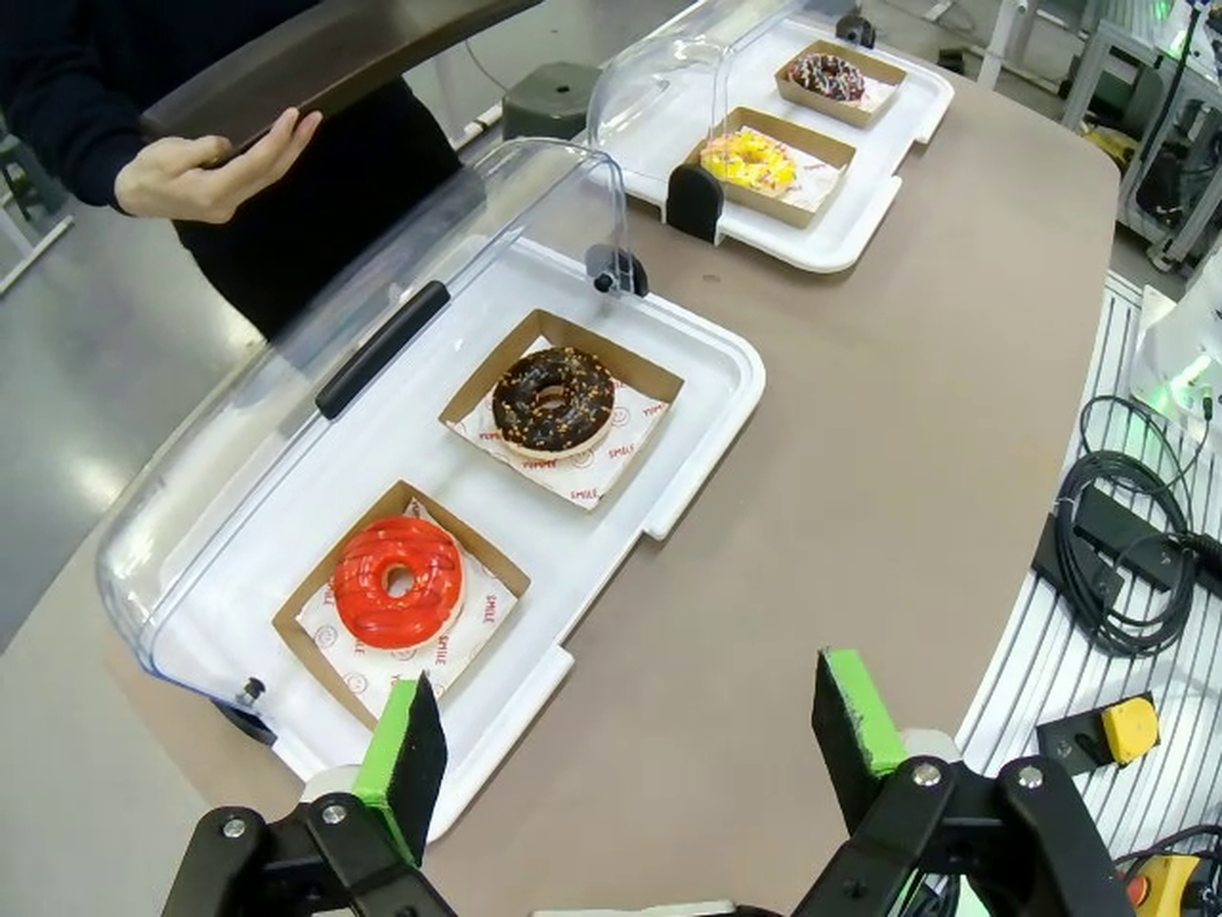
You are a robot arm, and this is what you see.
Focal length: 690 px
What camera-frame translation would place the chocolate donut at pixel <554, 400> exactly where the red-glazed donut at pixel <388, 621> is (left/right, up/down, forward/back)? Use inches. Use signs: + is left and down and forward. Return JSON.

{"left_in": 4.2, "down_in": 6.0, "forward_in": -3.2}

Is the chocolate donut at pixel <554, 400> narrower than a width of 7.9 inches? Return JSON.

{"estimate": true}

